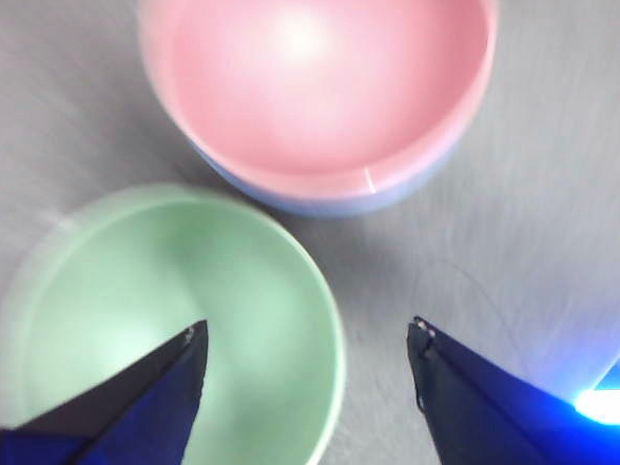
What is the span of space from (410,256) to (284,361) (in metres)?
0.100

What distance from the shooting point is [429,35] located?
266 mm

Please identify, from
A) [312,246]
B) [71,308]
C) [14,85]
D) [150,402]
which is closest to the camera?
[150,402]

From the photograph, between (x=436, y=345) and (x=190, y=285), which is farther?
(x=190, y=285)

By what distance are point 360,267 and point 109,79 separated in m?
0.218

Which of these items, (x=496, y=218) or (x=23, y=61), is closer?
(x=496, y=218)

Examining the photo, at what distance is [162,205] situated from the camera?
0.231 meters

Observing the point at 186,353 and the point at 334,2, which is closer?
the point at 186,353

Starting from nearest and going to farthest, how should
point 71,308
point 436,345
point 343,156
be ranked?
1. point 436,345
2. point 71,308
3. point 343,156

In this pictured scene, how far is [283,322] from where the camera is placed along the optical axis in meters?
0.252

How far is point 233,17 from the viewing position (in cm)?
25.8

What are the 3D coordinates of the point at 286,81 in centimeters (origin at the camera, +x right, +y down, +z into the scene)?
(-1.4, -9.2, 29.2)

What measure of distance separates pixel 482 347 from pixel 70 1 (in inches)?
14.55

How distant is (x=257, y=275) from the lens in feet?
0.835

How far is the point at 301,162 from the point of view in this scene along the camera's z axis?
27.0cm

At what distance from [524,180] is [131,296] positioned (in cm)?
24.3

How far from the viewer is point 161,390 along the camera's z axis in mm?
79

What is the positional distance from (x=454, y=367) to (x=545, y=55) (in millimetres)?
296

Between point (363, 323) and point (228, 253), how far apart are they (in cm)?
9.1

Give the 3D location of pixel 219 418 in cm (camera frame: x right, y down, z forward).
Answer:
(-1.8, 3.7, 9.5)

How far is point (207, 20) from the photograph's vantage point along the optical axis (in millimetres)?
243

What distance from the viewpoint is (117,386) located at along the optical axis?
75 mm

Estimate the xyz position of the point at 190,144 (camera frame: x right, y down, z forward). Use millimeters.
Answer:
(-80, -58, 320)
